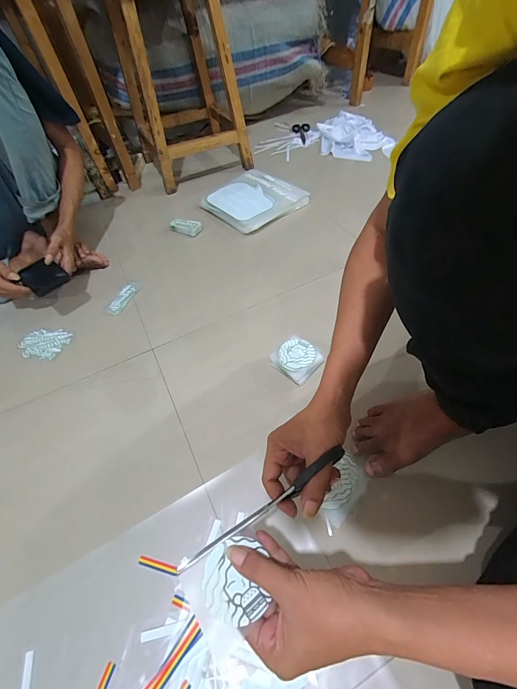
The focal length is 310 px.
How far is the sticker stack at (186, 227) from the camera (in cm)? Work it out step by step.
Endpoints: (169, 224), (202, 230)
Real span ≈ 9.7 cm
Apparent span = √((202 - 169)² + (230 - 224)²) = 34 px
Depth = focal length × real span / apparent span = 310 × 9.7 / 34 = 88.4 cm
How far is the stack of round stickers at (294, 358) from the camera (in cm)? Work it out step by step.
Endpoints: (281, 345), (313, 373)
Real span ≈ 8.5 cm
Apparent span = √((313 - 281)² + (373 - 345)²) = 43 px
Depth = focal length × real span / apparent span = 310 × 8.5 / 43 = 61.3 cm
